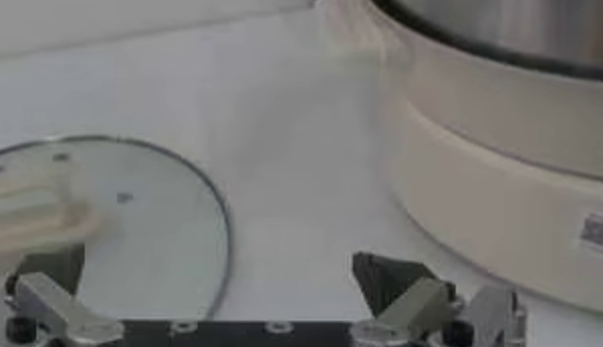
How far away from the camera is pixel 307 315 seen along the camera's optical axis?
0.399 meters

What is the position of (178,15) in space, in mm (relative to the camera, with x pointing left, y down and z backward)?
(133, -171, -696)

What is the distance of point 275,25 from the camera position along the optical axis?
2.293 feet

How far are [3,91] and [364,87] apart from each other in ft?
1.151

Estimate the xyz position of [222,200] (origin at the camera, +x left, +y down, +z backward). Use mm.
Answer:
(58, 19, -479)

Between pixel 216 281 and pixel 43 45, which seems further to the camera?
pixel 43 45

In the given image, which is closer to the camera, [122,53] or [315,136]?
[315,136]

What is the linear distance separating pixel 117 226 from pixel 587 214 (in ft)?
0.939

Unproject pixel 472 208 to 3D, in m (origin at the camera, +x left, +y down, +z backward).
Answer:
(-0.092, 0.018, -0.392)

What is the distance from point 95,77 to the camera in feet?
2.076

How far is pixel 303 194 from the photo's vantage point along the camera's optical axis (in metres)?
0.486

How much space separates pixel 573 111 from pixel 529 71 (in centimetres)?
2.8

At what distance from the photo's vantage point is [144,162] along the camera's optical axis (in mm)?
517

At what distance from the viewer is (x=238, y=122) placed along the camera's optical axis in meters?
0.562

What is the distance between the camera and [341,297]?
41.1cm

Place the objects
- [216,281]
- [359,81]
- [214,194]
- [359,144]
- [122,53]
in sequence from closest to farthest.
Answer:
1. [216,281]
2. [214,194]
3. [359,144]
4. [359,81]
5. [122,53]

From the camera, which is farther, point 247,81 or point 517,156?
point 247,81

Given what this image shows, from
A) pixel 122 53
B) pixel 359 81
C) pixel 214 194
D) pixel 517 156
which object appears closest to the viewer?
pixel 517 156

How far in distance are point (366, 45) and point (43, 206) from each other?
0.742ft

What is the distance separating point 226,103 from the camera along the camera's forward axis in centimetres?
58.7

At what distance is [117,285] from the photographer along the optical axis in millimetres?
415

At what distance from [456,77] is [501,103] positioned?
0.081ft

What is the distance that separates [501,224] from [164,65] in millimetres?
380
